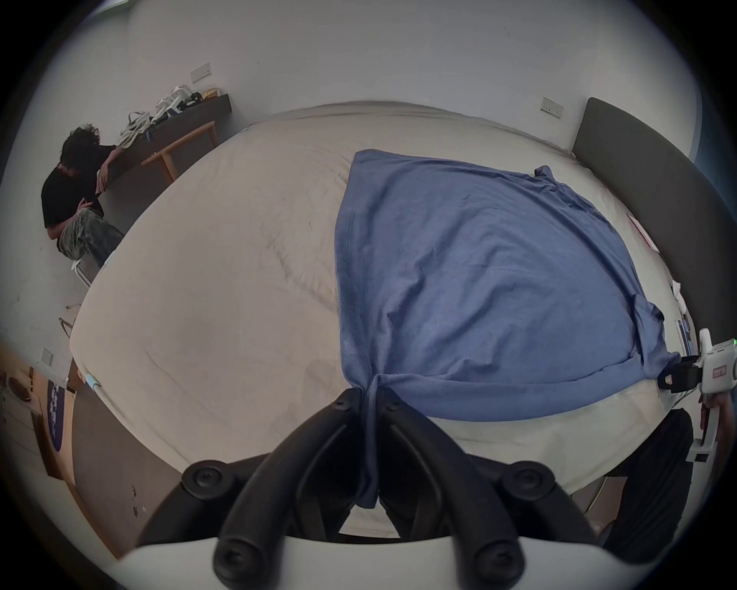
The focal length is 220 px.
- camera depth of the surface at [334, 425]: 75mm
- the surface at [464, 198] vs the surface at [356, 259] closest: the surface at [356, 259]
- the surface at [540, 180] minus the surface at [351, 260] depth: 136mm
